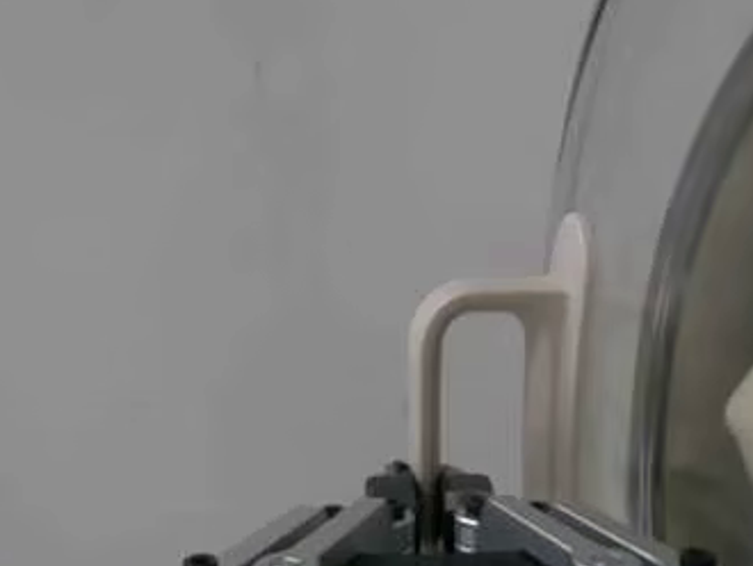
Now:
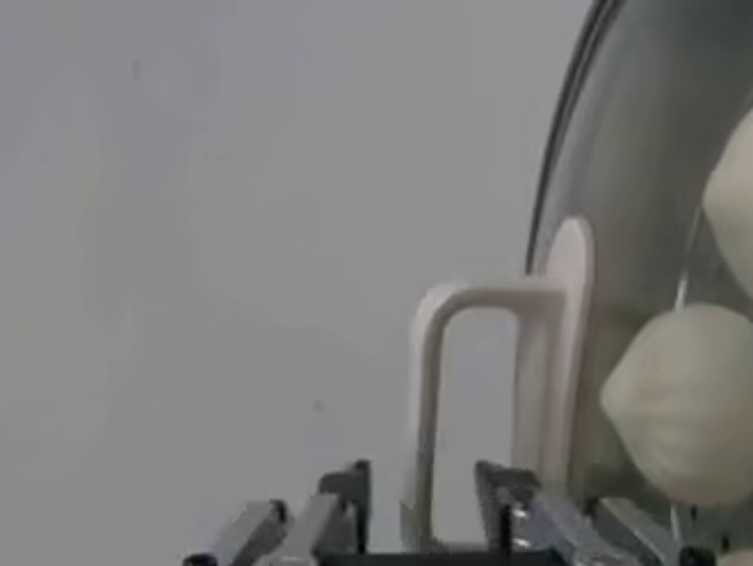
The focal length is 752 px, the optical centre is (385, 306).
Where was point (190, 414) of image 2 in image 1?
[274, 404]
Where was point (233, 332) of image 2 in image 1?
[324, 327]
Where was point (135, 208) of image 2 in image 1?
[240, 200]
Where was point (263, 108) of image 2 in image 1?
[373, 112]
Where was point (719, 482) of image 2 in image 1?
out of view
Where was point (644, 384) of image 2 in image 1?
out of view
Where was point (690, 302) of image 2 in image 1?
out of view
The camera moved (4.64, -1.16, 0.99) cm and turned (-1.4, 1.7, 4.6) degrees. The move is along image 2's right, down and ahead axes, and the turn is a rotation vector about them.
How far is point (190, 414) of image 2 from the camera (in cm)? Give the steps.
Match in image 1: (274, 404)
Lens distortion: small
Corrected for the turn = (274, 404) rotated by (1.4, -1.7, -4.6) degrees = (259, 395)
Shift in x = 259 − 190 = 69 px
Pixels from centre = 259 − 385 = -126 px
Depth = (focal length × move right − pixels from centre × move ahead) ÷ shift = (752 × 4.64 − (-126) × 0.99) ÷ 69 = (3489.28 − (-124.74)) ÷ 69 = 3614.02 ÷ 69 = 52.4 cm
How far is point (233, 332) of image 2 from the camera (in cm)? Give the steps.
Match in image 1: (324, 327)
Lens distortion: small
Corrected for the turn = (324, 327) rotated by (1.4, -1.7, -4.6) degrees = (303, 314)
Shift in x = 303 − 233 = 70 px
Pixels from centre = 303 − 385 = -82 px
Depth = (focal length × move right − pixels from centre × move ahead) ÷ shift = (752 × 4.64 − (-82) × 0.99) ÷ 70 = (3489.28 − (-81.18)) ÷ 70 = 3570.46 ÷ 70 = 51.0 cm
